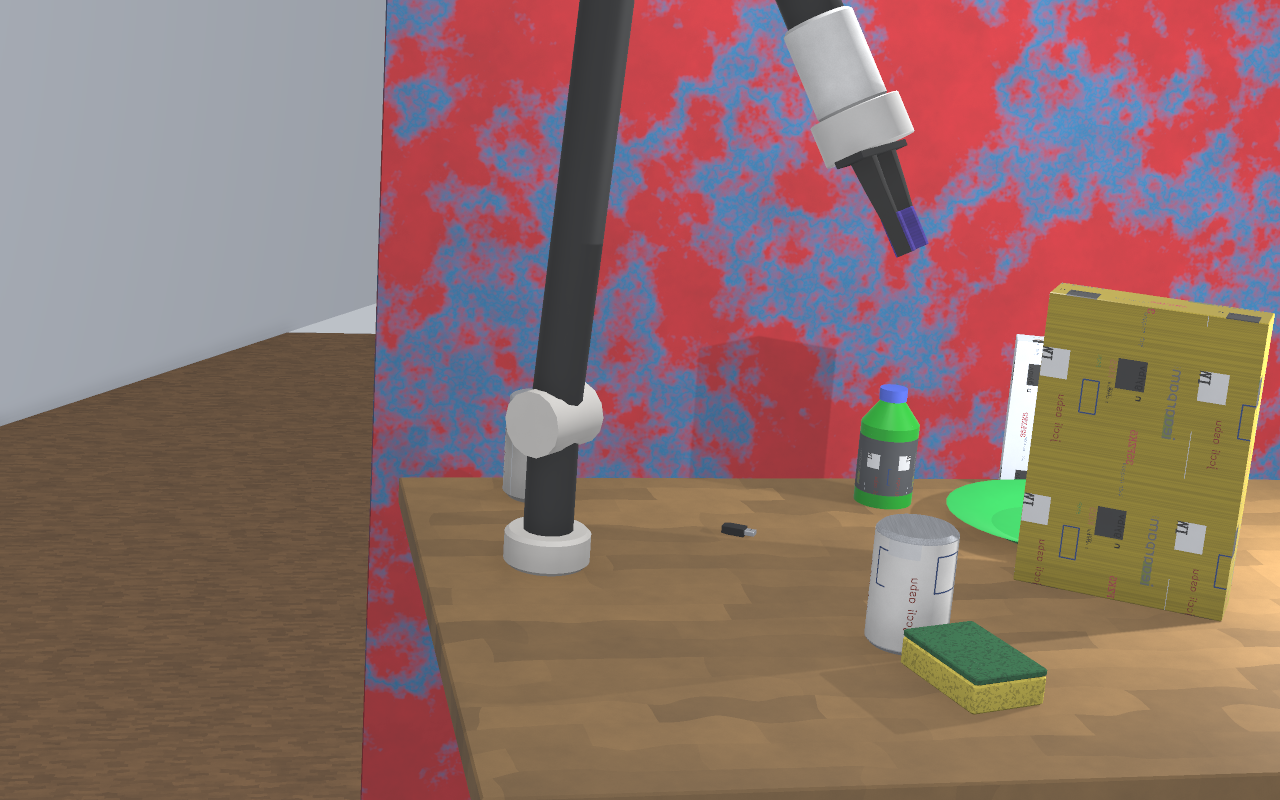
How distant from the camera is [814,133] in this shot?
1560mm

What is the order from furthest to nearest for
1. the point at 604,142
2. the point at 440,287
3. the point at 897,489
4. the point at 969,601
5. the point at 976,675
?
the point at 440,287, the point at 897,489, the point at 969,601, the point at 604,142, the point at 976,675

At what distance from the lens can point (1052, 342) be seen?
6.025 feet

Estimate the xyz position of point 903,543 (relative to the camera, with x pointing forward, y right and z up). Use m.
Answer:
(1.671, 0.228, -0.124)

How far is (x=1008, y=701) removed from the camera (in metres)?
1.599

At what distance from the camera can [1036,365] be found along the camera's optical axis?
2.143 metres

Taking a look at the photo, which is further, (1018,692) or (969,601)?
(969,601)

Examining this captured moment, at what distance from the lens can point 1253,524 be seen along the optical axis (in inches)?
83.77

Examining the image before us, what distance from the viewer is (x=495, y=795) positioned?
1396mm

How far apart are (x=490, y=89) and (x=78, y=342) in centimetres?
342.6

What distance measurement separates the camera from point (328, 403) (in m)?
5.552

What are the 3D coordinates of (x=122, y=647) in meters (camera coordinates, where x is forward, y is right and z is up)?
(3.806, -1.021, -0.488)

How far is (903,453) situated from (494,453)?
54.5 cm

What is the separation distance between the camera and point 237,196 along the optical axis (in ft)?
19.469

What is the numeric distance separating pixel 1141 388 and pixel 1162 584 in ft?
0.632

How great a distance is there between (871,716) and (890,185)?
435mm

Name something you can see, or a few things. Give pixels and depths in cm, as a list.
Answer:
- plug (737, 530): 197.1 cm
- sponge (973, 667): 160.2 cm
